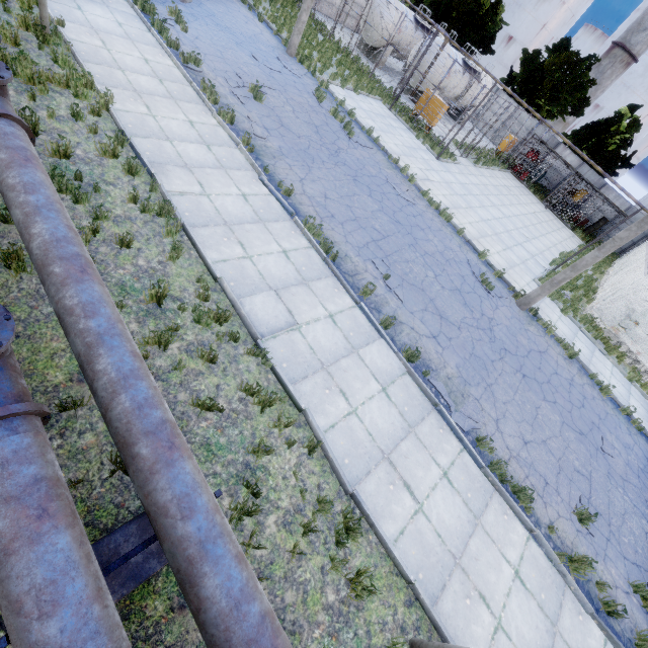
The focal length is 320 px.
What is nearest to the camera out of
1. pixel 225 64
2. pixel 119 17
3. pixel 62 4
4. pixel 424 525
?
pixel 424 525

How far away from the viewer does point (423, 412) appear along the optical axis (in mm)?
7102

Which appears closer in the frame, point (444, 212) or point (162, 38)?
point (162, 38)

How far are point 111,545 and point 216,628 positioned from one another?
1.35 metres

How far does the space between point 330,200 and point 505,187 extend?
21.3 m

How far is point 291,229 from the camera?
8570mm

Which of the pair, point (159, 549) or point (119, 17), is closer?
point (159, 549)

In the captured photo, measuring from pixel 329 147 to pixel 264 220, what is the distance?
6.67 metres

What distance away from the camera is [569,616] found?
595 cm

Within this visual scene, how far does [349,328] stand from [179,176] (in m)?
5.32

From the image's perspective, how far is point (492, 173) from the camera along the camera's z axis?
84.9 feet

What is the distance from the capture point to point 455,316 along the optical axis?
399 inches

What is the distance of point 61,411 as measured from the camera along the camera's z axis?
402 centimetres

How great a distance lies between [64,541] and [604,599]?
9.56m

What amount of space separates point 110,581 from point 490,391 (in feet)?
28.5

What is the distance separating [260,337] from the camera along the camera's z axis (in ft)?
19.7

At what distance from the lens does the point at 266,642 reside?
2787 mm

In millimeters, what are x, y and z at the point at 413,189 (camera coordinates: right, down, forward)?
(4066, -6088, 14703)

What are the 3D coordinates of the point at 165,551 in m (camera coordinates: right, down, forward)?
(-1.45, 2.09, 2.97)

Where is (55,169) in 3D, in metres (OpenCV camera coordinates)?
(-4.67, -2.68, 5.63)

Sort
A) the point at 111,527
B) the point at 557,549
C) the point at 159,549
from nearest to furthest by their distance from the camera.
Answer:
the point at 159,549, the point at 111,527, the point at 557,549

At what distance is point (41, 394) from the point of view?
13.3 ft

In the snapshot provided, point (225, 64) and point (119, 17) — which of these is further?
point (225, 64)
